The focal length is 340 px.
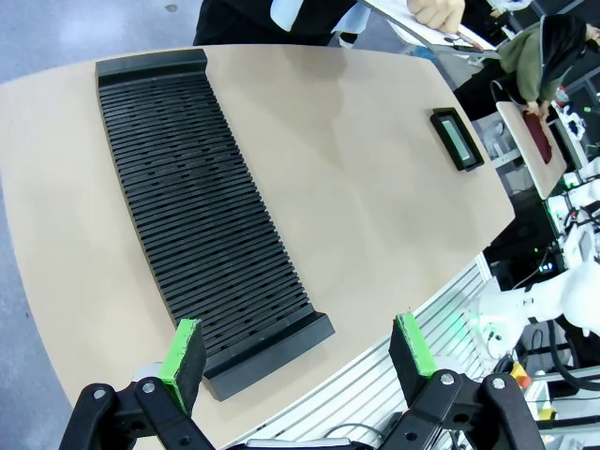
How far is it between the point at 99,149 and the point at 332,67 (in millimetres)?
517

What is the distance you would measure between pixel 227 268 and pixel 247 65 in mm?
382

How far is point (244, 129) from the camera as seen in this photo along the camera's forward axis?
0.52m

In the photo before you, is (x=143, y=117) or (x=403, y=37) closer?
(x=143, y=117)

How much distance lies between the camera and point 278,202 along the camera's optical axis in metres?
0.51

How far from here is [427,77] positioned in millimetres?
916

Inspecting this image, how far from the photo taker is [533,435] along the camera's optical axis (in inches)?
2.51

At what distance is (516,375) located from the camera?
83.7cm

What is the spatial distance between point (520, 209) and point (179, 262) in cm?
192.2

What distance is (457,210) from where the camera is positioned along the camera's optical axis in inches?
29.73

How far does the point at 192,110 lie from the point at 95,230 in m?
0.22

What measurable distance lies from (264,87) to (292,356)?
0.45 metres

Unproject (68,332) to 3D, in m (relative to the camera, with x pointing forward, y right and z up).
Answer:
(0.306, -0.257, -0.114)

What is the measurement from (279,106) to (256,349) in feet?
1.33

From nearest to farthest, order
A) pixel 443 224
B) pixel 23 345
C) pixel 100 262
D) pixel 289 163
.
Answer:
pixel 100 262 < pixel 289 163 < pixel 443 224 < pixel 23 345

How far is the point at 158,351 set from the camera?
0.34 meters

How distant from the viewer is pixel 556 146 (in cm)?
209.1

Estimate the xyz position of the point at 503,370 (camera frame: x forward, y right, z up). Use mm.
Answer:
(884, 652, -449)

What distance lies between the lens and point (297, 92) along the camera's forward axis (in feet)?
1.99

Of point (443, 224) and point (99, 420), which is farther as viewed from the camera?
point (443, 224)

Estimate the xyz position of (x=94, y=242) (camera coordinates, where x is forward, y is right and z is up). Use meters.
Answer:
(0.352, -0.243, -0.014)

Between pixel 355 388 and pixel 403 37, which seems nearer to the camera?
pixel 355 388

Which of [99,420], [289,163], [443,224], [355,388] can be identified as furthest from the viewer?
[443,224]
